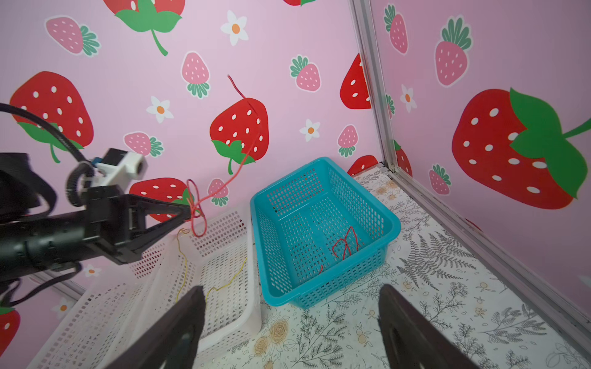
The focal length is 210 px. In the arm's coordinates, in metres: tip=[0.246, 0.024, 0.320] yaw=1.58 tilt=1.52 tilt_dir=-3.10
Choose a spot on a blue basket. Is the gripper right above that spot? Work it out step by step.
Blue basket: at (322, 295)
Where the gripper would land: below the image
Gap right in the image ≈ -0.056 m
Gap up in the image ≈ 0.177 m
Image right, in the arm's axes = (cos(yaw), sin(yaw)) = (cos(1.58), sin(1.58)) = (-0.009, 1.000)
Image up, in the arm's axes = (-sin(yaw), cos(yaw)) = (-1.000, -0.009)
Move = gap right × image right + gap up × image up = -0.056 × (-0.009, 1.000) + 0.177 × (-1.000, -0.009) = (-0.176, -0.058) m
Goal = tip + move = (0.246, 0.024) + (-0.176, -0.058) = (0.070, -0.034) m
Length of the move = √((-0.176)² + (-0.058)²) = 0.185 m
Lined up (within 0.02 m)? 0.185 ≥ 0.02, so no
